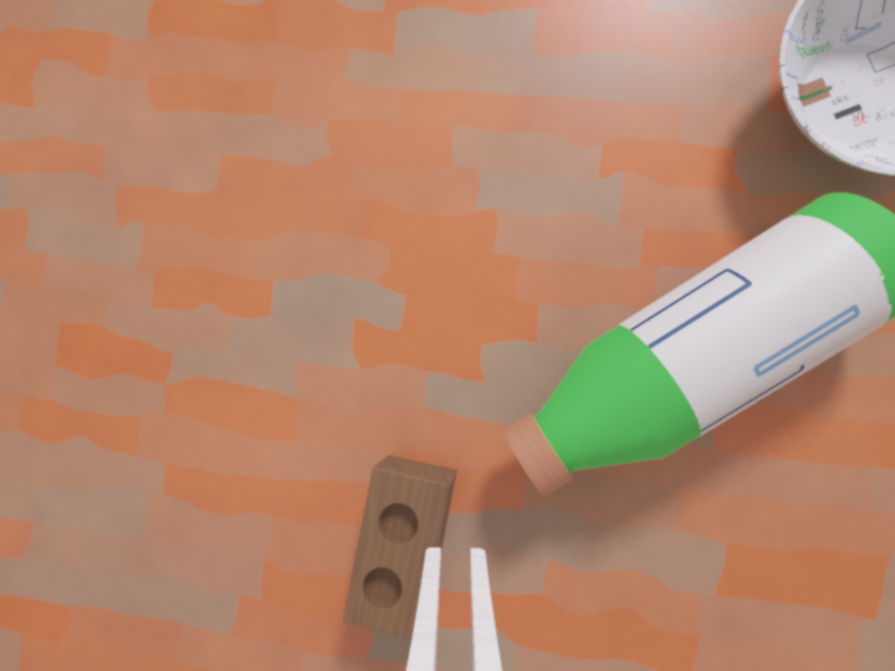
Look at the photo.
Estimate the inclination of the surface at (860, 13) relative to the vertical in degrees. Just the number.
42

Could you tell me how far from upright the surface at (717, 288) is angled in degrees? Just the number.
43

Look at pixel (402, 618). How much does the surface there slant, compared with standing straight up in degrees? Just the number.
90

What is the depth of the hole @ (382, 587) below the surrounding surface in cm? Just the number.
0.7

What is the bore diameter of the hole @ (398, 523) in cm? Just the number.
1.6

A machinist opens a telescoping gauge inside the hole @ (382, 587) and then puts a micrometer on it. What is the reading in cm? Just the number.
1.6

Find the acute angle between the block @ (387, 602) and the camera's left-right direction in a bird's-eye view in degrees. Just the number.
79

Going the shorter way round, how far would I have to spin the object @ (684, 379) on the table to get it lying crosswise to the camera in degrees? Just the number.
33

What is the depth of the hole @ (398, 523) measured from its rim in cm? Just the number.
0.6

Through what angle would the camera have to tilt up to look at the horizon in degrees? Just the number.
83

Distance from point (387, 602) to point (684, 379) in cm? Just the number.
14.6

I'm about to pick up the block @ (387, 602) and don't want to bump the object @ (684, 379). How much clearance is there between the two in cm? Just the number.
2.9

